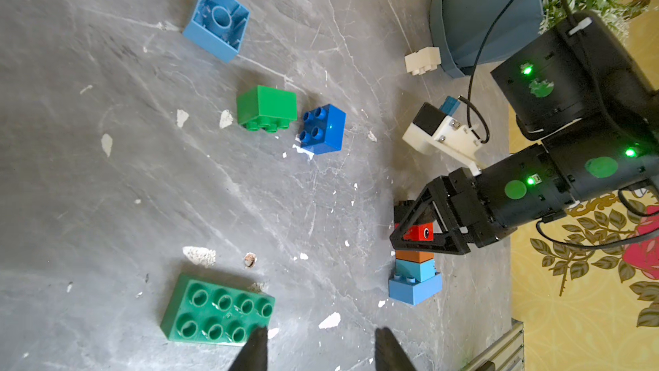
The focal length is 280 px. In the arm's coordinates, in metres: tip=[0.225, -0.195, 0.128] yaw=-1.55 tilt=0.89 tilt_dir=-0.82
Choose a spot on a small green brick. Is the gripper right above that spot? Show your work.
Small green brick: at (212, 313)
Spot straight below the gripper: (204, 284)
Gap right in the image ≈ 0.006 m
Gap up in the image ≈ -0.017 m
Image right, in the arm's axes = (cos(yaw), sin(yaw)) = (cos(-1.55), sin(-1.55)) = (0.021, -1.000)
Image up, in the arm's axes = (-sin(yaw), cos(yaw)) = (1.000, 0.021)
Move = gap right · image right + gap up · image up = 0.006 · (0.021, -1.000) + (-0.017) · (1.000, 0.021) = (-0.017, -0.006) m
New position = tip + move = (0.225, -0.195) + (-0.017, -0.006) = (0.208, -0.201) m
Length of the move = √((-0.017)² + (-0.006)²) = 0.018 m
Lined up (within 0.02 m)? 0.018 < 0.02, so yes
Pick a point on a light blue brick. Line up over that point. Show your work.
Light blue brick: at (412, 292)
Spot straight below the gripper: (204, 284)
Gap right in the image ≈ 0.213 m
Gap up in the image ≈ -0.042 m
Image right, in the arm's axes = (cos(yaw), sin(yaw)) = (cos(-1.55), sin(-1.55)) = (0.021, -1.000)
Image up, in the arm's axes = (-sin(yaw), cos(yaw)) = (1.000, 0.021)
Move = gap right · image right + gap up · image up = 0.213 · (0.021, -1.000) + (-0.042) · (1.000, 0.021) = (-0.038, -0.214) m
New position = tip + move = (0.225, -0.195) + (-0.038, -0.214) = (0.187, -0.409) m
Length of the move = √((-0.038)² + (-0.214)²) = 0.217 m
Lined up already (within 0.02 m)? 0.217 ≥ 0.02, so no
